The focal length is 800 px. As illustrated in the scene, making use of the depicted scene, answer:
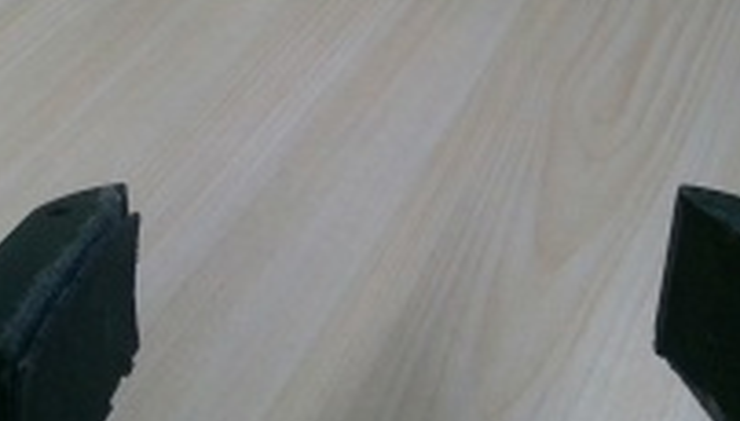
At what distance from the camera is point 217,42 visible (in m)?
0.210

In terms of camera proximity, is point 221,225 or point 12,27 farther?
point 12,27

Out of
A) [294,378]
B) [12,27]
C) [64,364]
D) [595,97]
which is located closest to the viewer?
[64,364]

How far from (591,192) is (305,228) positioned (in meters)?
0.074

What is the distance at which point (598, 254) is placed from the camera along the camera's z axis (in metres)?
0.192

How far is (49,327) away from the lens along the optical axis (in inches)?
2.77

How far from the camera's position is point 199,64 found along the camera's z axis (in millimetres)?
205

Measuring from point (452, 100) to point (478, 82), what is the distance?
0.011 meters

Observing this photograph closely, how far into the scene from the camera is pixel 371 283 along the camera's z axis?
17.6cm

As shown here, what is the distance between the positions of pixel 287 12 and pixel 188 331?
0.333 feet

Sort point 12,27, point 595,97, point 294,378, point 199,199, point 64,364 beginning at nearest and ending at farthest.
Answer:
point 64,364
point 294,378
point 199,199
point 12,27
point 595,97

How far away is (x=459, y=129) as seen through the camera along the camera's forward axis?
20.7cm

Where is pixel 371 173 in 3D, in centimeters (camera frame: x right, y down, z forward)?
(0.0, -0.9, 19.3)

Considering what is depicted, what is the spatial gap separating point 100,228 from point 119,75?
0.122 meters

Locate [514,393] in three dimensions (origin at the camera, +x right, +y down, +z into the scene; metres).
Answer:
(0.029, 0.038, 0.166)

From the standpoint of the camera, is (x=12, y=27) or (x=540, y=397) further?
(x=12, y=27)

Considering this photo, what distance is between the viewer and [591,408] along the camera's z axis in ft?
0.549

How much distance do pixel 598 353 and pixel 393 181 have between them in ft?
0.199

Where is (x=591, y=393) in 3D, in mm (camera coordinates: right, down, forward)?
(46, 38, 170)

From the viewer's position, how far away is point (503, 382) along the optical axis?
16.7 centimetres

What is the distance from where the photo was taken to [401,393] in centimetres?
16.2
